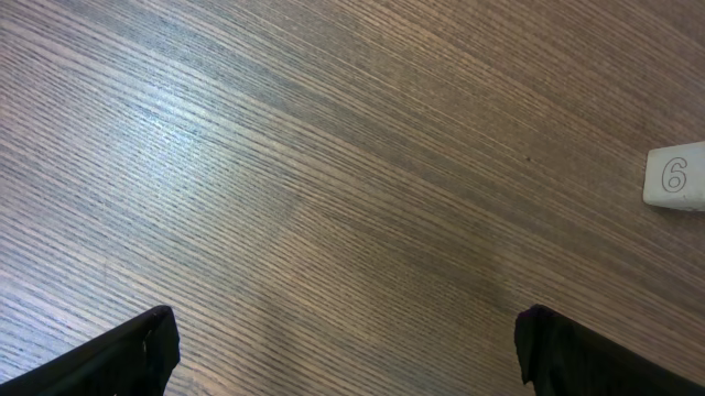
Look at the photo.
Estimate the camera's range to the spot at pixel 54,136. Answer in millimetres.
The z-distance from the camera to the spot at pixel 54,136 is 152 mm.
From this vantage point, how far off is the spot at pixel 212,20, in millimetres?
The range from the camera to the spot at pixel 212,20 is 164 mm.
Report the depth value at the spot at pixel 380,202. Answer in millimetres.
The distance from the camera to the spot at pixel 380,202 is 172 mm.
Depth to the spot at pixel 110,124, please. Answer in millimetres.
From the viewpoint of this photo, the spot at pixel 110,124 is 155 mm away.
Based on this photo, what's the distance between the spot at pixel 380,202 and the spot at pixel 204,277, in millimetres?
The distance from the spot at pixel 380,202 to the spot at pixel 204,277 is 87 mm.
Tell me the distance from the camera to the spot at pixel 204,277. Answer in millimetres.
Relative to the camera, the spot at pixel 204,277 sits at a depth of 159 mm.
